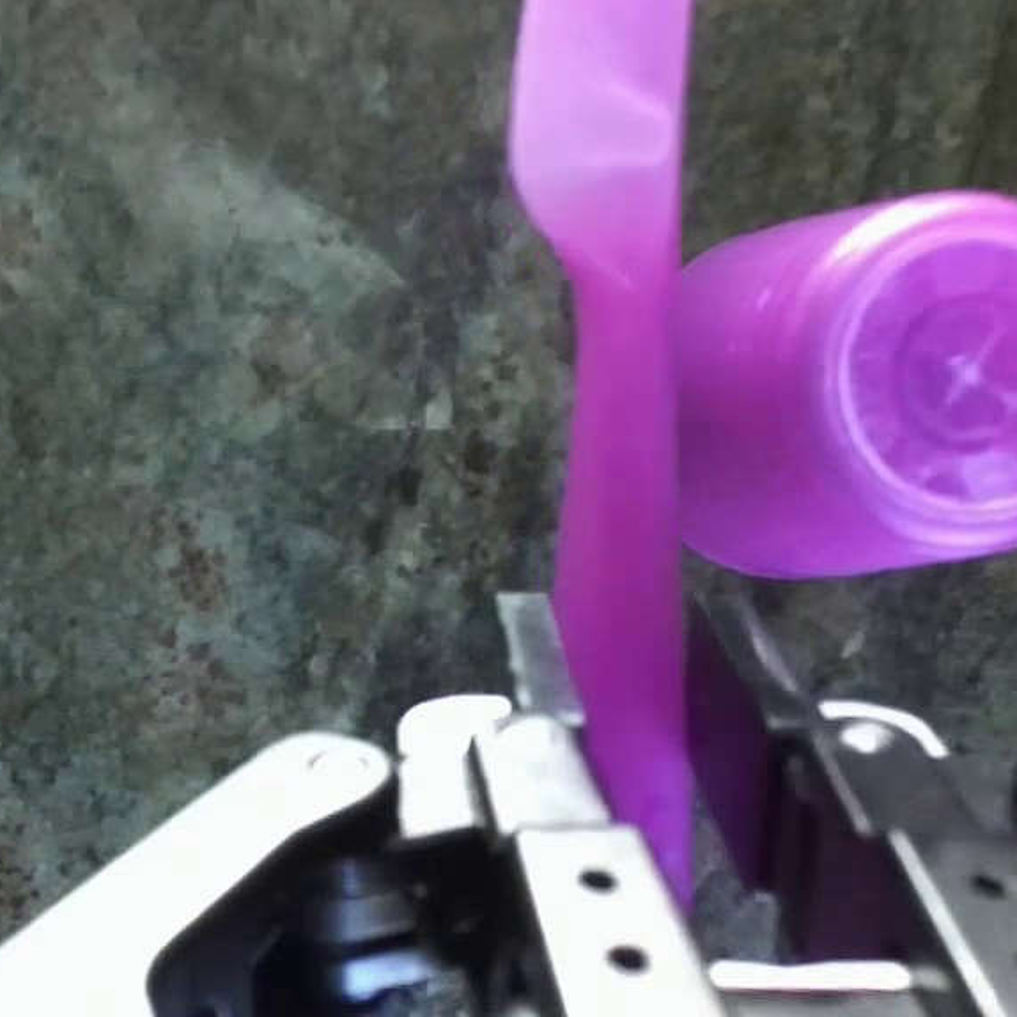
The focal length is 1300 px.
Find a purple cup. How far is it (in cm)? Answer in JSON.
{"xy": [909, 369], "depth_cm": 20.1}
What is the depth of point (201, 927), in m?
0.099
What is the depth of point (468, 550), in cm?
28.4
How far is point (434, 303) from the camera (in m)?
0.281
